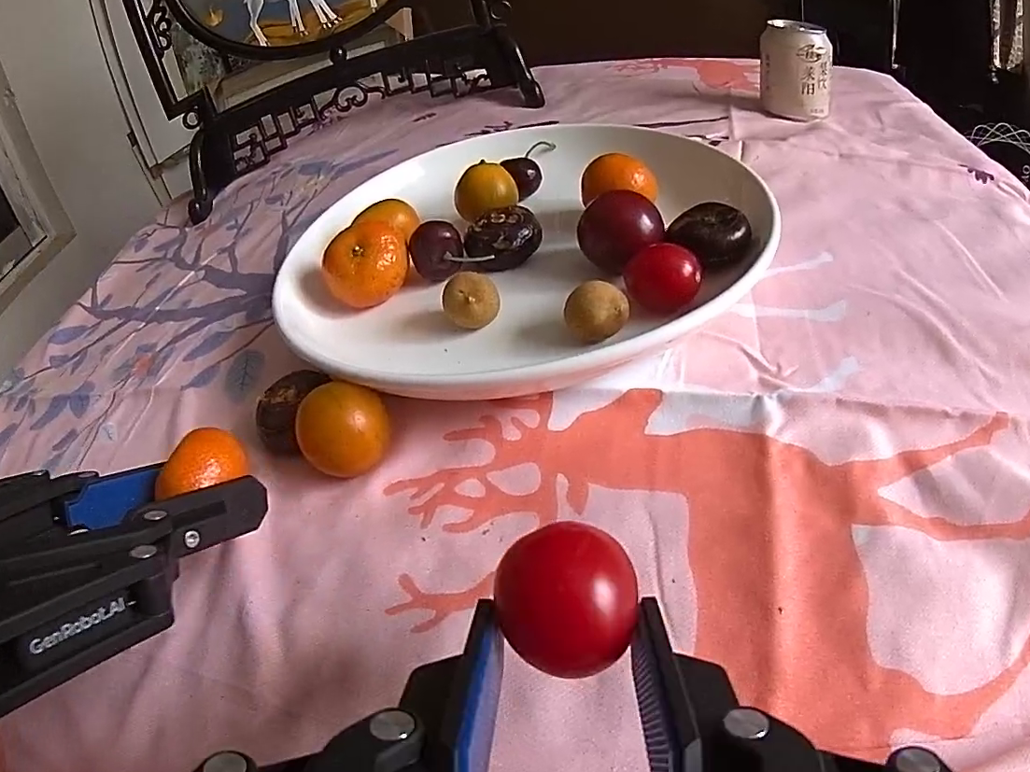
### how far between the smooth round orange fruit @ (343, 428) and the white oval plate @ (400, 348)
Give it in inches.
2.6 in.

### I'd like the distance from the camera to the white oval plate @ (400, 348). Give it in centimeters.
24.6 cm.

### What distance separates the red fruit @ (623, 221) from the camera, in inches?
9.3 in.

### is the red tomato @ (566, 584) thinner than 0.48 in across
No.

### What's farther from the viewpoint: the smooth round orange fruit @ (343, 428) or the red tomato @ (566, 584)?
The smooth round orange fruit.

